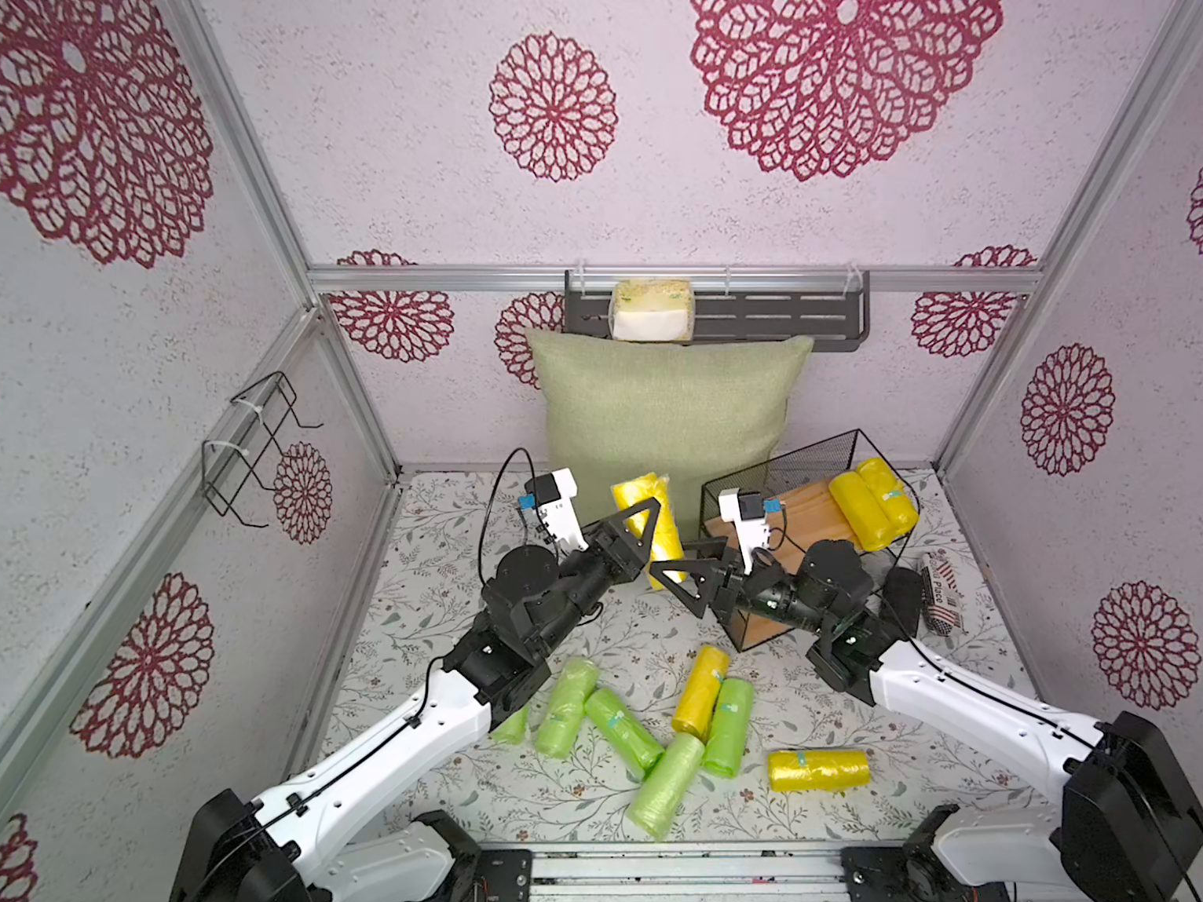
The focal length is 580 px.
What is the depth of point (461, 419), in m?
1.182
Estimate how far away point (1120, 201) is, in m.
0.831
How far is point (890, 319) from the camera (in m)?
1.027
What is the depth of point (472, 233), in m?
0.906
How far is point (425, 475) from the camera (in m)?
1.244
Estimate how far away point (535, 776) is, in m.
0.843
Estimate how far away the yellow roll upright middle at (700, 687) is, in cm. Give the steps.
Endpoints: (686, 728), (713, 646)
Real size ≈ 13.5 cm
Apparent size = √((713 − 686)² + (728 − 646)²) = 86 px
Distance = focal length × real size / apparent size = 580 × 13.5 / 86 = 91.0 cm
